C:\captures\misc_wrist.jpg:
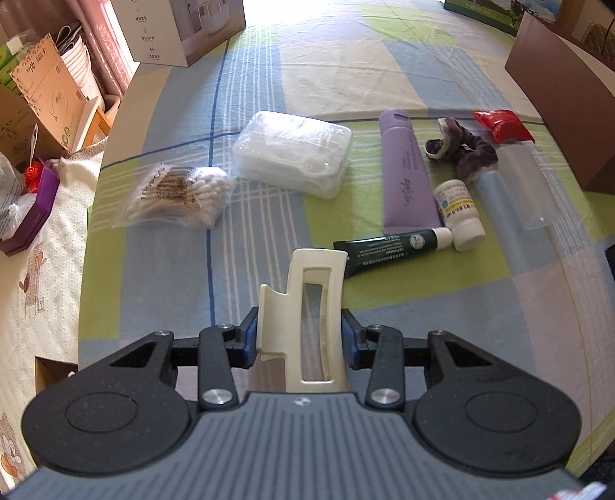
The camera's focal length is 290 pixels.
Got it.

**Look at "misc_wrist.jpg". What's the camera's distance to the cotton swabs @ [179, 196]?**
18.7 centimetres.

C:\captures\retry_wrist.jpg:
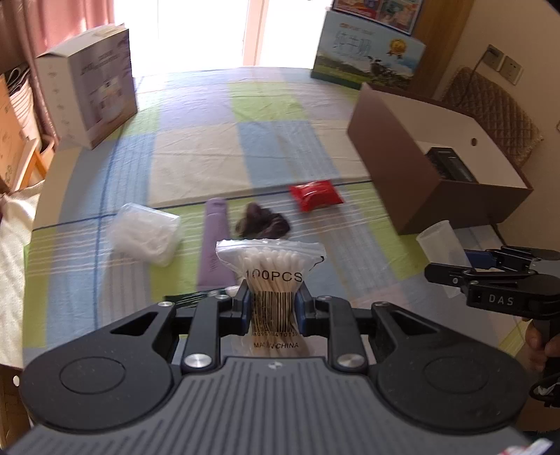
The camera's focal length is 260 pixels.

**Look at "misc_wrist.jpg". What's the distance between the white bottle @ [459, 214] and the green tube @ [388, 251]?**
6.0 centimetres.

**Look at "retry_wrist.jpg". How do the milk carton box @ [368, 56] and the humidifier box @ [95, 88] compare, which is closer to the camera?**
The humidifier box.

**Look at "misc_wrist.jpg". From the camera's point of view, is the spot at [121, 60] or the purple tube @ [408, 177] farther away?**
The spot at [121, 60].

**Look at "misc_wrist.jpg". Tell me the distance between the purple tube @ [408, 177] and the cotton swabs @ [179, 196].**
16.7 centimetres.

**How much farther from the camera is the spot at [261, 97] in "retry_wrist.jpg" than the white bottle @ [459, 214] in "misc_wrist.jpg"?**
34.9 centimetres.

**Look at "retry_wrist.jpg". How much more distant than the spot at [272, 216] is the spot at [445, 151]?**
14.1 centimetres.

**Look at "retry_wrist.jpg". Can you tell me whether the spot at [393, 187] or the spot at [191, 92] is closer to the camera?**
The spot at [393, 187].

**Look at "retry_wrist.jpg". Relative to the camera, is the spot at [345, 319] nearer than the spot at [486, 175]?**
Yes.

